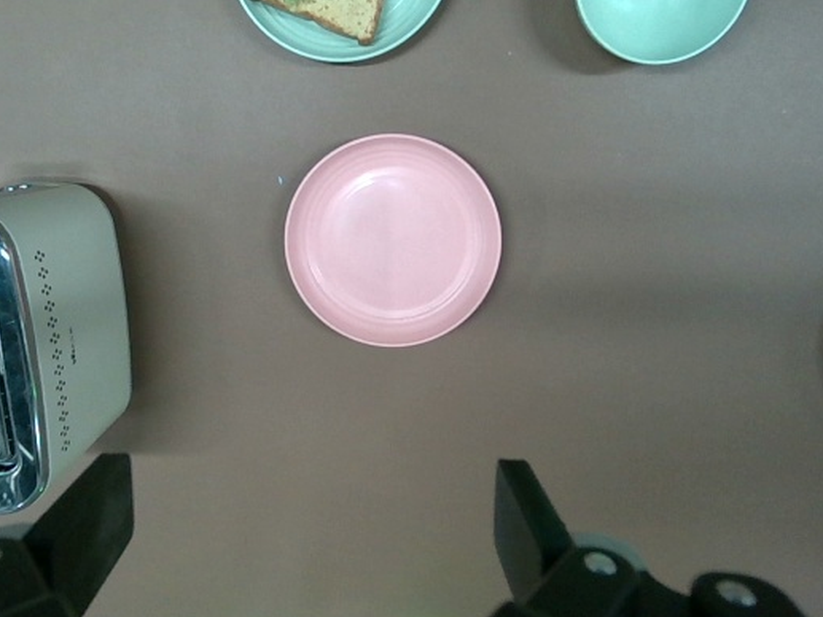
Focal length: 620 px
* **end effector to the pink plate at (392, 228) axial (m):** 0.43
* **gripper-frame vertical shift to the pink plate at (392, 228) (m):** up 0.05
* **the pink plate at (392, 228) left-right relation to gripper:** right
